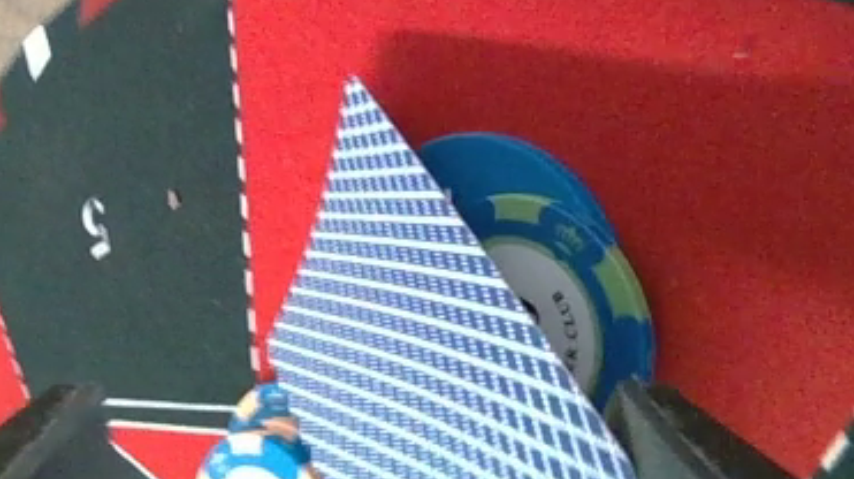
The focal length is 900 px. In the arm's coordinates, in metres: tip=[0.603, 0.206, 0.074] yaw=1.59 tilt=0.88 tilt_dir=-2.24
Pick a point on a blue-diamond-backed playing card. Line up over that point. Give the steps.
Blue-diamond-backed playing card: at (477, 475)
Going straight down, the gripper lands at: (536, 383)
Offset right in the picture ≈ -0.010 m
Offset up in the picture ≈ -0.015 m
Picture right, in the arm's axes = (cos(yaw), sin(yaw)) = (cos(1.59), sin(1.59)) = (-0.019, 1.000)
Picture up, in the arm's axes = (-sin(yaw), cos(yaw)) = (-1.000, -0.019)
Move = offset right × picture right + offset up × picture up = -0.010 × (-0.019, 1.000) + (-0.015) × (-1.000, -0.019) = (0.015, -0.010) m
Goal = tip + move = (0.603, 0.206) + (0.015, -0.010) = (0.618, 0.196) m
Distance to move = √(0.015² + (-0.010)²) = 0.018 m
Lined up before the move (within 0.02 m)? 0.018 < 0.02, so yes
